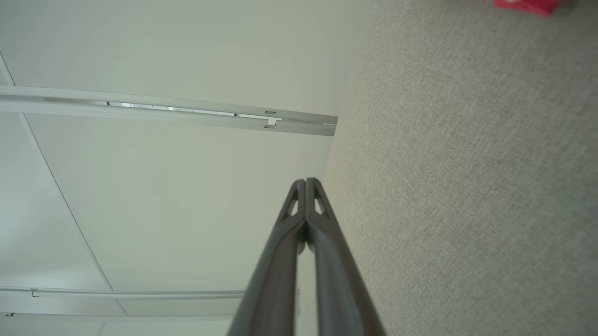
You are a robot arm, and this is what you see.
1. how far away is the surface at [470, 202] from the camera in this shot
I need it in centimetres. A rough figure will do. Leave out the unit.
15
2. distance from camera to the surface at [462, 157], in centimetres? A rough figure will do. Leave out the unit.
16
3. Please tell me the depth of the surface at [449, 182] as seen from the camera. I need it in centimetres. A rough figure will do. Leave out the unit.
17
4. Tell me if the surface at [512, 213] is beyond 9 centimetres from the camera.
yes
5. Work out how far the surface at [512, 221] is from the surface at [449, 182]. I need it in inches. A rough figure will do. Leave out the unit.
2
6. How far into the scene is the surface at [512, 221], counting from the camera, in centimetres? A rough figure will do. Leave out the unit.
13
